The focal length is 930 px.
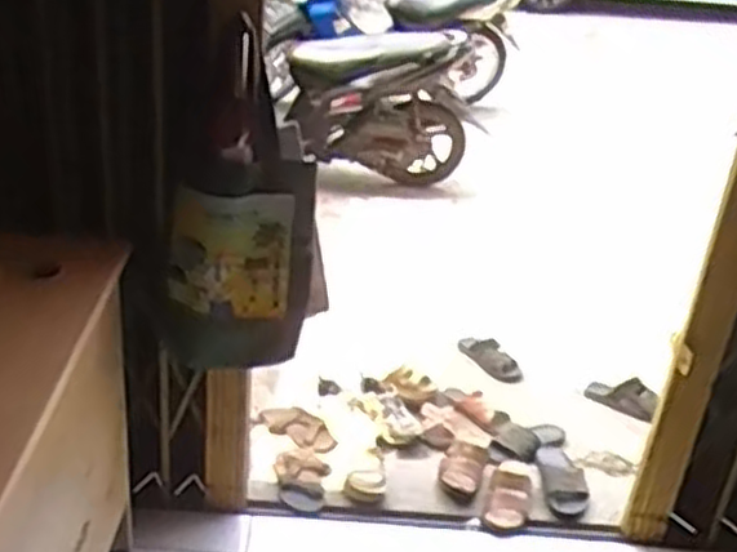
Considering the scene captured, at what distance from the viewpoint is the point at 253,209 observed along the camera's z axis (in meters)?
1.71

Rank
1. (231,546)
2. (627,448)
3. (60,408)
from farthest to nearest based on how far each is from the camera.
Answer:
1. (627,448)
2. (231,546)
3. (60,408)

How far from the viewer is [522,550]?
86.23 inches

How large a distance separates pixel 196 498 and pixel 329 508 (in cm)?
32.1

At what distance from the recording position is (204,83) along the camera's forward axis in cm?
168.3

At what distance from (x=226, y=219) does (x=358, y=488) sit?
0.83 m

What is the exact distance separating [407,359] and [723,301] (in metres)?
1.02

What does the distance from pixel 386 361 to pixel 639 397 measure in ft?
2.49

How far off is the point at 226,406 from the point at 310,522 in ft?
1.21

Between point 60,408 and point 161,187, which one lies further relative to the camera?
point 161,187

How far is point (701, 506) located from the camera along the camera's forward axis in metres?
2.15

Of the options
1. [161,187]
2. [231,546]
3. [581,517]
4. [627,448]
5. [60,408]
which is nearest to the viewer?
[60,408]

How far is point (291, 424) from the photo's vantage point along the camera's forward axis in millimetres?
2492

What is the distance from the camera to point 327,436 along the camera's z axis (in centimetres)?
249.7

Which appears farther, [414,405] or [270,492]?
[414,405]

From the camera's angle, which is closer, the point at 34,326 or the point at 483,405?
the point at 34,326

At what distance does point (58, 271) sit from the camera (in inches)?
61.62

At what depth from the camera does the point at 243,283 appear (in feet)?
5.84

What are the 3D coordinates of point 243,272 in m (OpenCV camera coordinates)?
(-0.239, -0.006, 1.767)

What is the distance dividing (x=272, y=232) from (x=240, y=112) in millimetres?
225

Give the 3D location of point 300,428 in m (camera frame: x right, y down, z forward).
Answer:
(-0.185, 0.412, 2.497)

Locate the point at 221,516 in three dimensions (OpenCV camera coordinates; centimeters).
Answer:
(-34.4, 56.2, 214.3)

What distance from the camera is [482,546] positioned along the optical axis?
2208mm
